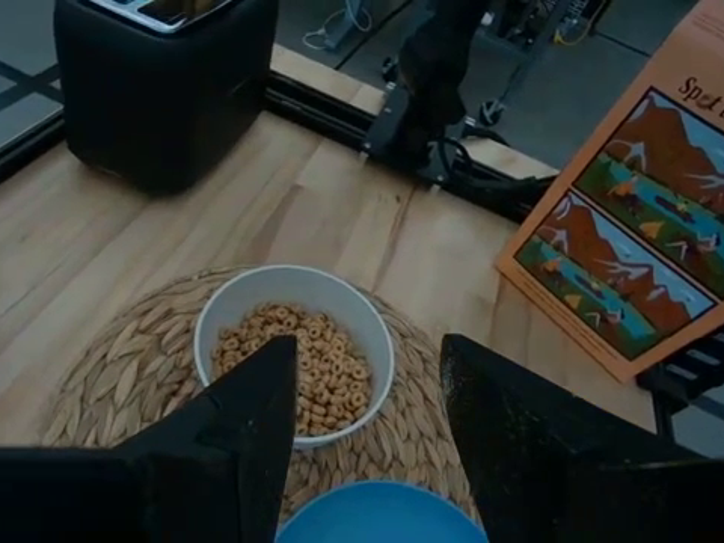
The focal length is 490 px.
The scene depth at the spot at (436, 252) is 0.604 metres.
The distance between the lens and the spot at (302, 166) is 0.629 metres.
The 3D distance between the spot at (426, 395) and the spot at (436, 252) comes to 0.203 metres.
The depth of the spot at (578, 41) minus the depth of the spot at (141, 53) comes out to 3.565 metres.
Behind the spot at (82, 463), at a greater camera distance, sits the spot at (426, 395), by 0.428 metres.
From the viewpoint of this photo, the spot at (192, 36) is 0.419 metres away.
The real-world distance between the spot at (141, 53) and the spot at (192, 36) is approximately 0.047 metres.
